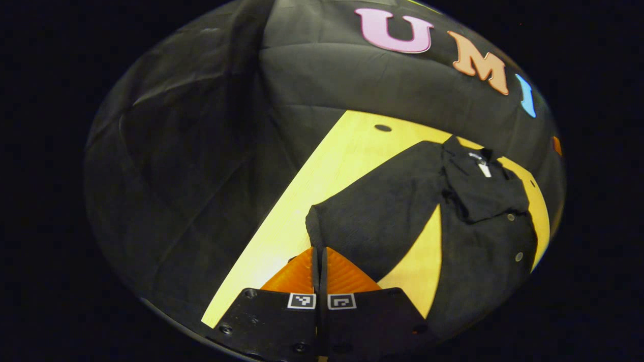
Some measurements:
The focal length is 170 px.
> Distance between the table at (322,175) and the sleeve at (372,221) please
~4.8 inches
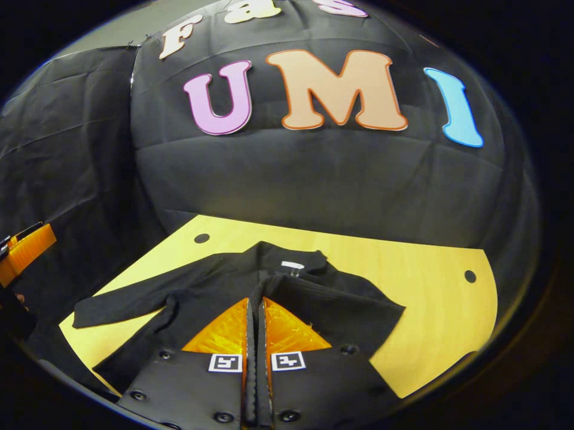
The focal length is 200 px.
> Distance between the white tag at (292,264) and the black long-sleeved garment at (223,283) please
~6.3 inches
